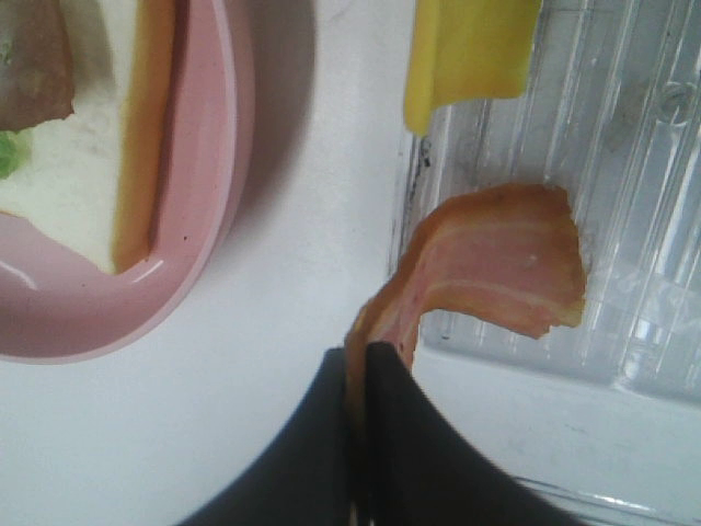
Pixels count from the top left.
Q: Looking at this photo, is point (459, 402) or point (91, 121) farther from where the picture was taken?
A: Point (459, 402).
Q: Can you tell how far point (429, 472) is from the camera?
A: 7.2 cm.
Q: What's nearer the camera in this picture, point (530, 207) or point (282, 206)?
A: Point (530, 207).
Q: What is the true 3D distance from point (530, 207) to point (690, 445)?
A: 10.3 cm.
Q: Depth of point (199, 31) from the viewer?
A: 16.7 cm.
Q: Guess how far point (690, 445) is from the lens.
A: 18.7 cm.
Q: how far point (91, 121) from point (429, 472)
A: 14.7 cm.
